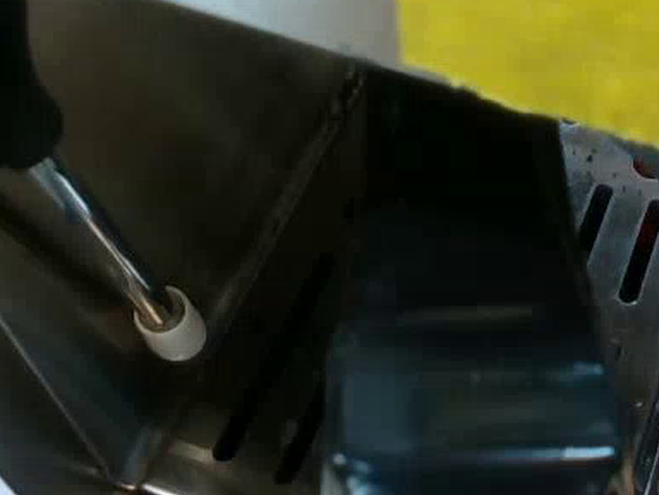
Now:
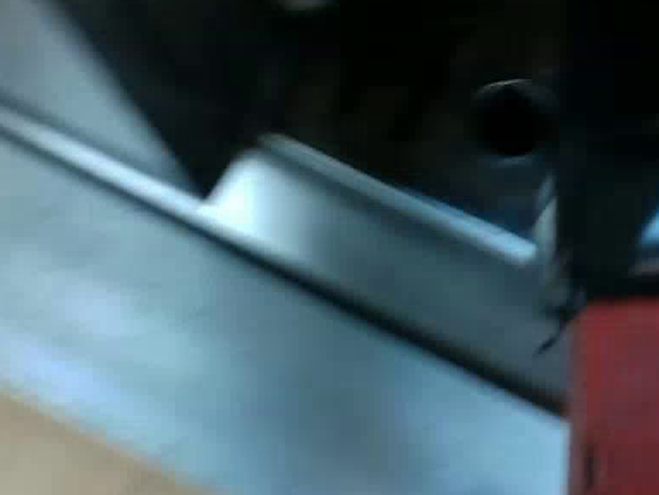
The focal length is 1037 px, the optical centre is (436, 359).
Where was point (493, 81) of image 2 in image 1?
hidden
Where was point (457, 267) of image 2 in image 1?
out of view
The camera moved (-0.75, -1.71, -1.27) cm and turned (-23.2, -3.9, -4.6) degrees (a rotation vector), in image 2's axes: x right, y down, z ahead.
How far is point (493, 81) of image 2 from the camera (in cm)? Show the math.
Same point in image 1: hidden, so can't triangulate
Depth by eye ≈ 25.3 cm
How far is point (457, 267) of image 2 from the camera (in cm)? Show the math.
Same point in image 1: out of view, so can't triangulate
Depth by eye ≈ 24.8 cm
